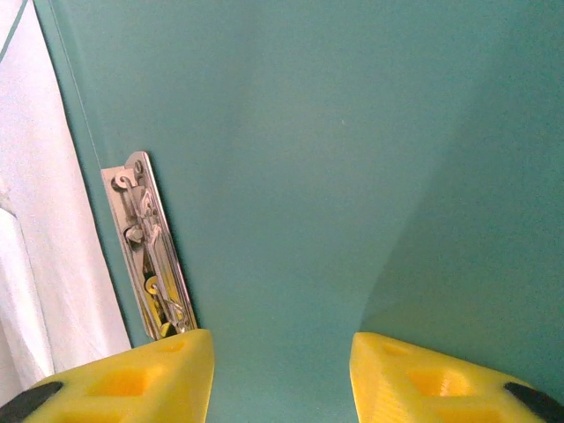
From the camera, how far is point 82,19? Approx. 15.6 cm.
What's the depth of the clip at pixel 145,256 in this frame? Approx. 15.2 cm.
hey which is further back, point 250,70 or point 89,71 Point 89,71.
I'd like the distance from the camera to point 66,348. Approx. 31.7 cm.
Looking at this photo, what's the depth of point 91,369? Approx. 6.9 cm.
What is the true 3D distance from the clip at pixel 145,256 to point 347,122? Approx. 11.1 cm.
